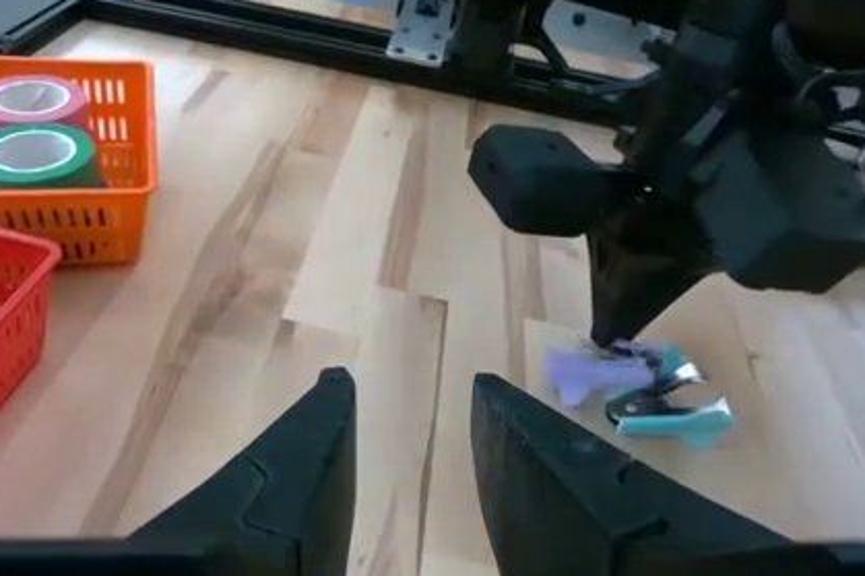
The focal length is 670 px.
the pink roll distance (gripper tips) (meters) ... 0.40
